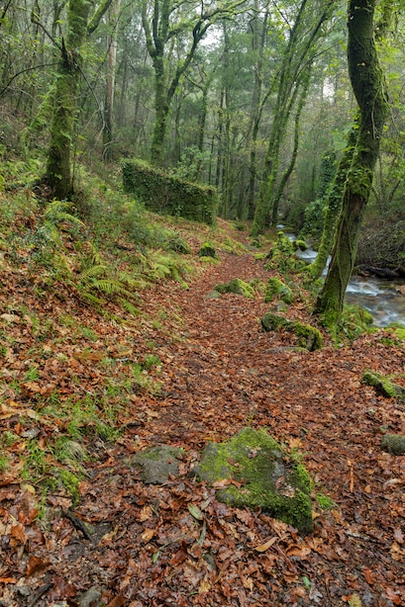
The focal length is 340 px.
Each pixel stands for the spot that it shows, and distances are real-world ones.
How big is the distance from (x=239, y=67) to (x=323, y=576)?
102 feet

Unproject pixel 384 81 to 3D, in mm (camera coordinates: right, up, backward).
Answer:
(3423, 4176, -6438)

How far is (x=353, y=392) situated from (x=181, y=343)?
3.11 m

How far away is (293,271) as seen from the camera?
15.0m

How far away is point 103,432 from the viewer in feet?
12.4

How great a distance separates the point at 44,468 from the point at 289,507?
7.01ft

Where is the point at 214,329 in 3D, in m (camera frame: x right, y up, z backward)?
(0.27, -0.60, -7.93)

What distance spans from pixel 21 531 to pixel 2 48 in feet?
28.9

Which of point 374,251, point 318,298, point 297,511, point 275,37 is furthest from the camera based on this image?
point 275,37

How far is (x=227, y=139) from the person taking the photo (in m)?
26.2

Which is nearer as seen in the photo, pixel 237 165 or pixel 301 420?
pixel 301 420

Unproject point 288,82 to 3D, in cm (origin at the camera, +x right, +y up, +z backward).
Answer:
(502, 1289, -1998)

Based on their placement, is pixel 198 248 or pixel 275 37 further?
pixel 275 37

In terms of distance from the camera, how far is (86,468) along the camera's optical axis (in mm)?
3303

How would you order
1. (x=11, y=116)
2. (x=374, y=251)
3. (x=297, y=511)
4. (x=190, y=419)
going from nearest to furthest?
(x=297, y=511) → (x=190, y=419) → (x=11, y=116) → (x=374, y=251)

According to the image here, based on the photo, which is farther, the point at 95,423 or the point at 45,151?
the point at 45,151

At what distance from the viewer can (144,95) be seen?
28.6m

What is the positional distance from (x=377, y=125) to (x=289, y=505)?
22.9 ft

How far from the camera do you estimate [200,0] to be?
15.8m

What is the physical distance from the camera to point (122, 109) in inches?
1076

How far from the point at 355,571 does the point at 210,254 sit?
12.6 metres

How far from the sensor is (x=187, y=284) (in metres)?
10.5

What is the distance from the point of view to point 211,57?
27.8 meters
